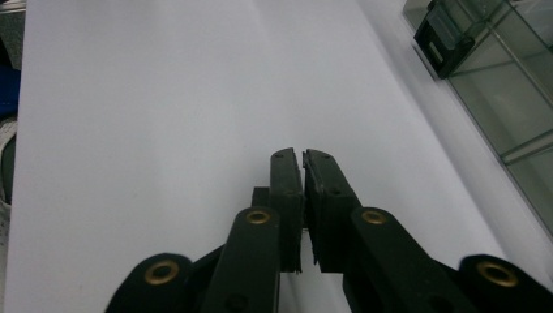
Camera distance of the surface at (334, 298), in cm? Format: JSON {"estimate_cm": 10.0}
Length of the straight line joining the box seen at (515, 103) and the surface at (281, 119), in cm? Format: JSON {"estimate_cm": 9.3}
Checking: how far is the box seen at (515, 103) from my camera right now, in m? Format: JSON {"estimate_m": 0.109}
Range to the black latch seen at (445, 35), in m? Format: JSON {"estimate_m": 0.121}
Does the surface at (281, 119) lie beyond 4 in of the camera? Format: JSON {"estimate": true}
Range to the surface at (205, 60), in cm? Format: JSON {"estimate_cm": 13.8}
